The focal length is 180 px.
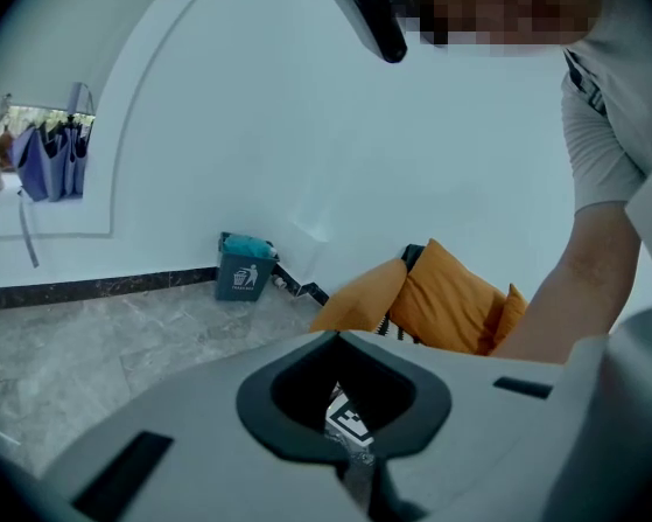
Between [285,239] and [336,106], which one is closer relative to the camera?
[336,106]

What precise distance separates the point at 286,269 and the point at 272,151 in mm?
724

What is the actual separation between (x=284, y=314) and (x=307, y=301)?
0.22 meters

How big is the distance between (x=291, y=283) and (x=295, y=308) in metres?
0.19

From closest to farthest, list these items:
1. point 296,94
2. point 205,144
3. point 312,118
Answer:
1. point 205,144
2. point 296,94
3. point 312,118

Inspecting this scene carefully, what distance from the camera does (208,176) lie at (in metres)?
0.55

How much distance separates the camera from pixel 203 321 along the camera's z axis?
26.30 inches

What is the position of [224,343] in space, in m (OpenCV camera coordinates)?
(-0.416, 0.341, 0.644)

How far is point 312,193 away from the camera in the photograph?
1.03 meters

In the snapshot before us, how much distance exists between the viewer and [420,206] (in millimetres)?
789

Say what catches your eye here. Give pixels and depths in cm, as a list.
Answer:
- green waste bin (243,270): 77.9 cm

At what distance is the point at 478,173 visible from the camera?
2.016 feet

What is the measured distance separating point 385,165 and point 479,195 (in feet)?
1.68

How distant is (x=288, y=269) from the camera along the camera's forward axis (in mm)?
1160

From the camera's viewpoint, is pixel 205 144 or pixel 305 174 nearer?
pixel 205 144

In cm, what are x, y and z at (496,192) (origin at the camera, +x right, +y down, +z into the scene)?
(80.9, -32.0, 58.5)

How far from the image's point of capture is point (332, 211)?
102.6cm

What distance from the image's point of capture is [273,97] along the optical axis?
0.51 metres
